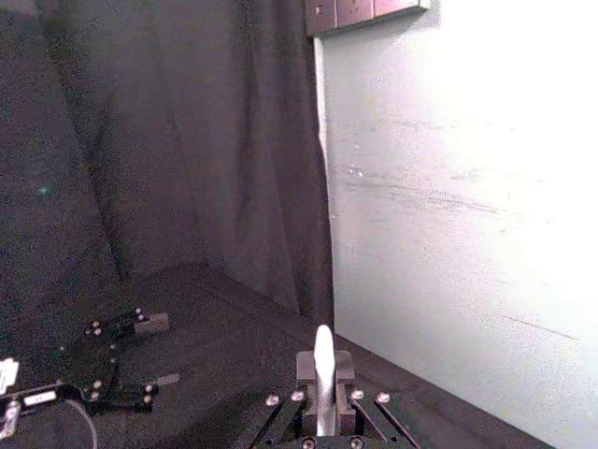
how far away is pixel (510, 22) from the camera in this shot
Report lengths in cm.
54.4 cm.
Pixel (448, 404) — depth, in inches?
15.6 in.
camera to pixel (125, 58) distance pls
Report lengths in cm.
68.8 cm.
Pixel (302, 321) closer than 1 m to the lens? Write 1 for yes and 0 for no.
1
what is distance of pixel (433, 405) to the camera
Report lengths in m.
0.399 m.
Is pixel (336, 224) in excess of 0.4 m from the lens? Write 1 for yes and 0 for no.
1
